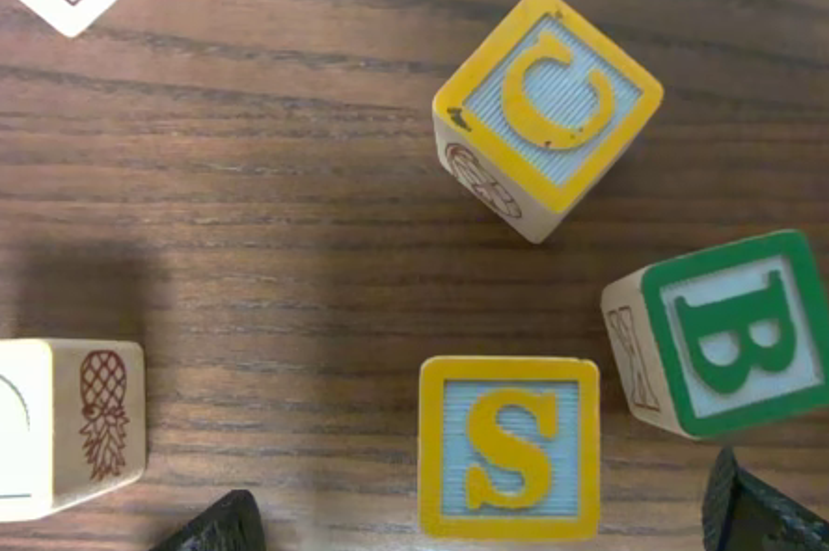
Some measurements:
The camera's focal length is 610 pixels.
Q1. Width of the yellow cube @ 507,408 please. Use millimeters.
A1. Approximately 29 mm.

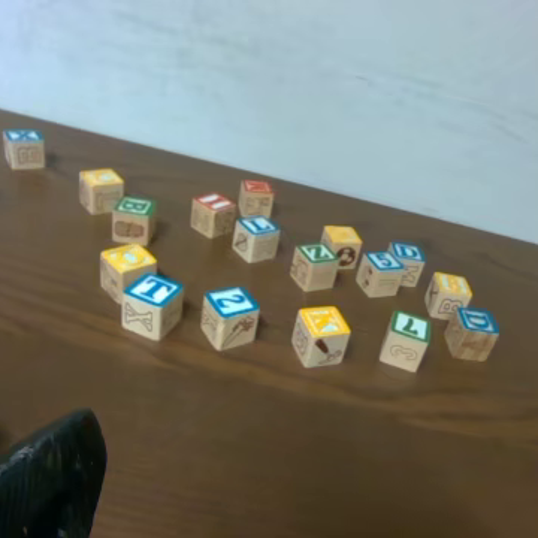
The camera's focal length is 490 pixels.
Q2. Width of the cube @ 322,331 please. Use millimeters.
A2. Approximately 42 mm.

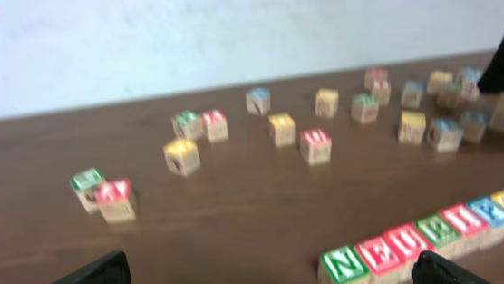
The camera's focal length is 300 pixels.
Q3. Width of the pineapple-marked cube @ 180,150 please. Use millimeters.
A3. Approximately 40 mm.

